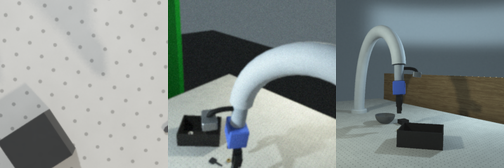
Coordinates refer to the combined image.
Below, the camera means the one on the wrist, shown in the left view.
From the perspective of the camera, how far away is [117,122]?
0.223 m

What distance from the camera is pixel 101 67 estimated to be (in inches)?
8.78

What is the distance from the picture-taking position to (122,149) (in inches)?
8.81

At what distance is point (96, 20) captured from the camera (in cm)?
22.2

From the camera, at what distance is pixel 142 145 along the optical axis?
22.2cm
